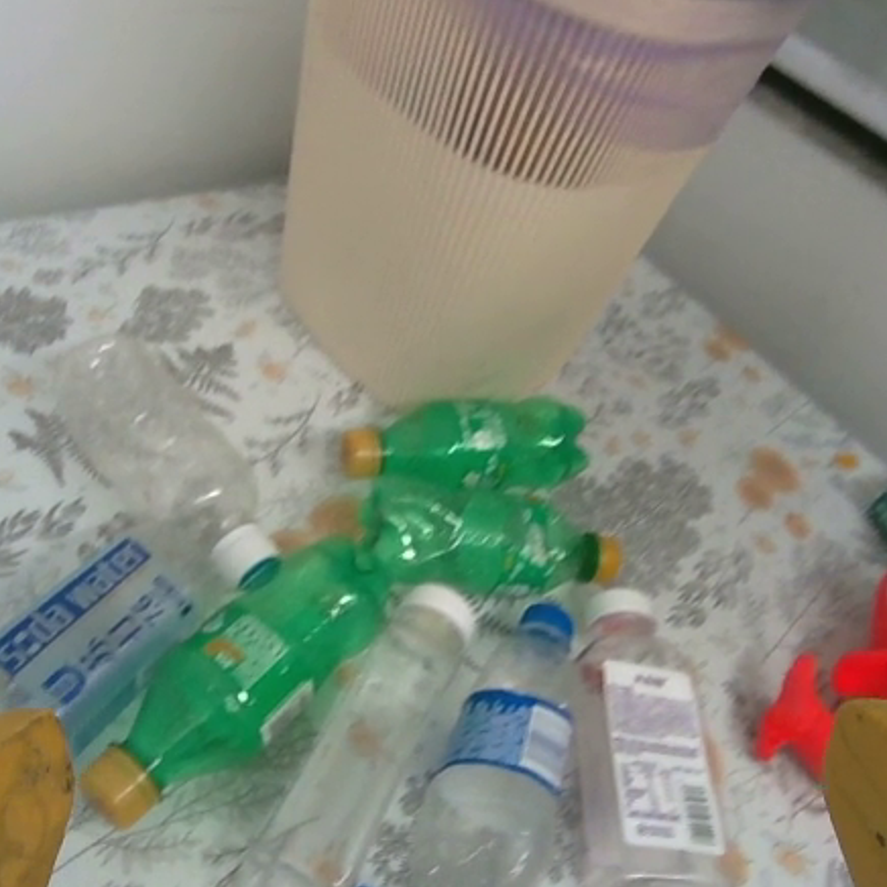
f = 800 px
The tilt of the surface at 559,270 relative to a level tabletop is 86°.
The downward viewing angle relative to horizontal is 44°.
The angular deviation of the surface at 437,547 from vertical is 55°.
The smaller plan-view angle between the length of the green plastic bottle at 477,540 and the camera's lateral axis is 2°.
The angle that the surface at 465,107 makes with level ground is 86°.
